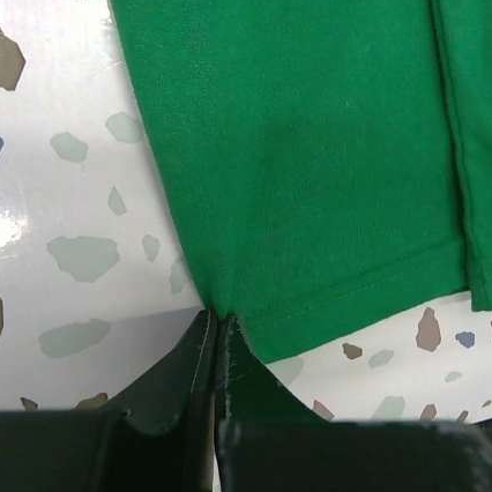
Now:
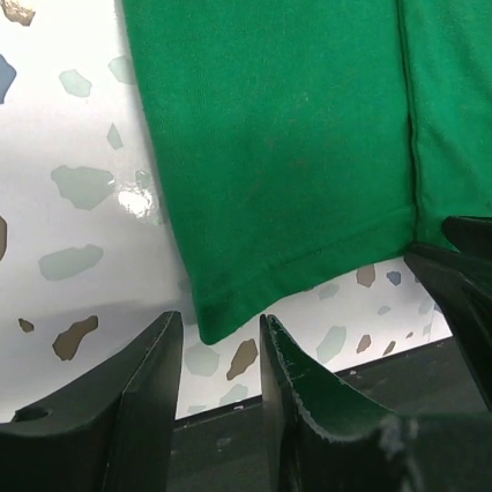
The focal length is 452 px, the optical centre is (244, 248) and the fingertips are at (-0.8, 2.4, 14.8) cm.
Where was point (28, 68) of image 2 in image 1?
[16, 136]
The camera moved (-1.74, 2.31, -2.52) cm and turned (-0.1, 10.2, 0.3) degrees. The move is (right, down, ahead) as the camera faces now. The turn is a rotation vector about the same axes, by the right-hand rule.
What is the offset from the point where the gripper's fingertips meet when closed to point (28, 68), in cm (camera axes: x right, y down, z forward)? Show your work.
Match in image 1: (16, 136)
Lens distortion: small
Corrected for the turn = (16, 136) rotated by (0.1, -10.2, -0.3) degrees = (-97, 123)
Parallax in x = -97 - 28 = -125 px
Pixels from centre = -97 - 244 = -341 px
Depth = (focal length × move right - pixels from centre × move ahead) / parallax = (452 × (-1.74) - (-341) × (-2.52)) / (-125) = (-786.48 - 859.32) / (-125) = -1645.8 / (-125) = 13.2 cm
Right of the camera = (x - centre x) × depth / focal length = (28 - 244) × 13.2 / 452 = -6.3 cm
Down from the camera = (y - centre y) × depth / focal length = (68 - 248) × 13.2 / 452 = -5.3 cm
From the fingertips = (right, down, depth) - fingertips = (-6.3, -5.3, 13.2) - (-0.8, 2.4, 14.8) = (-5.5, -7.7, -1.6) cm
Between the fingers? no
